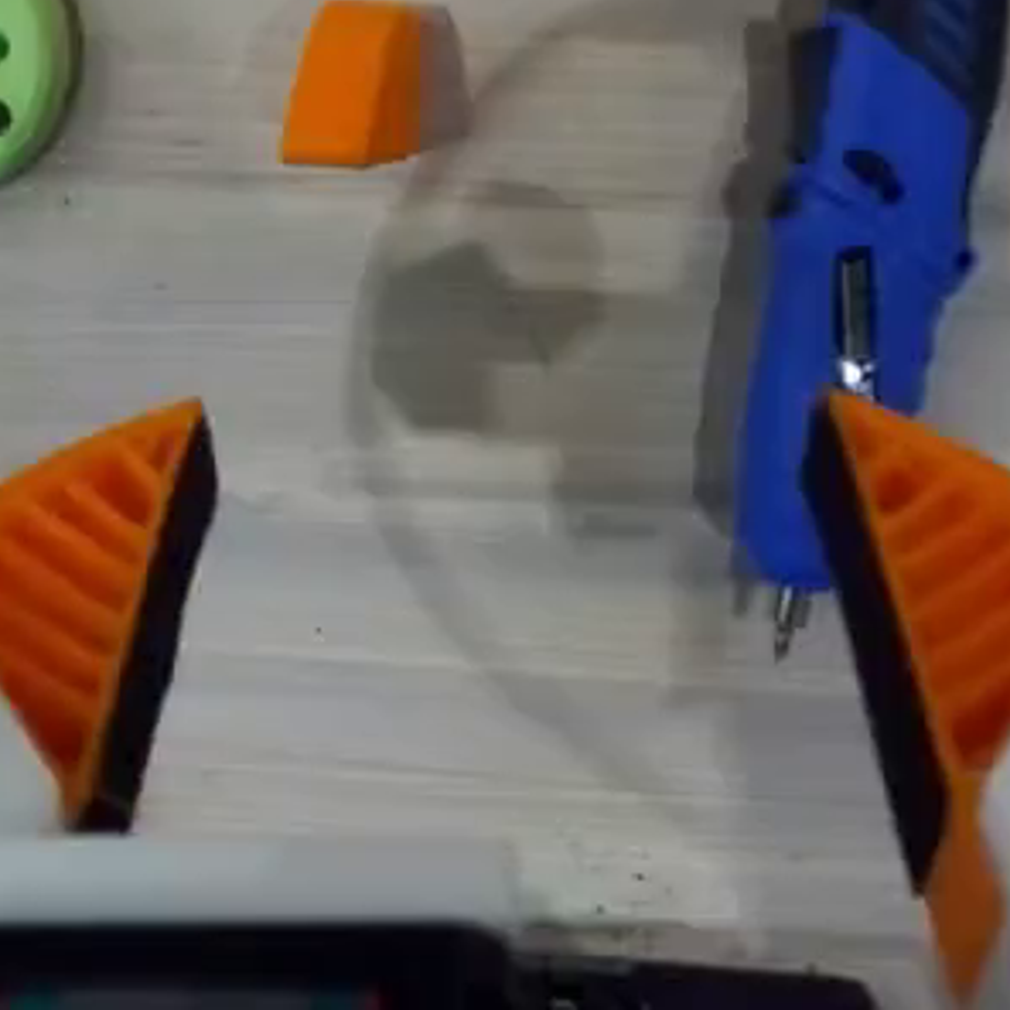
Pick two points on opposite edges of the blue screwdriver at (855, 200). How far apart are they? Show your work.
True size ≈ 4.8 cm
Edge pixels: (779, 189), (967, 218)
Size in pixels = √((967 - 779)² + (218 - 189)²) = 190 px
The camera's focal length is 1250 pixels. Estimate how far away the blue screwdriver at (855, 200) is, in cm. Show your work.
Distance = focal length · true size / size in pixels = 1250 · 4.8 / 190 = 31.6 cm
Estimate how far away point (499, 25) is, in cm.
35.2
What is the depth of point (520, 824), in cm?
40.3
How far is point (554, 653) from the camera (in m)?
0.39
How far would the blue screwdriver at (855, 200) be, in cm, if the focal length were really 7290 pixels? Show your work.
Distance = focal length · true size / size in pixels = 7290 · 4.8 / 190 = 184.2 cm
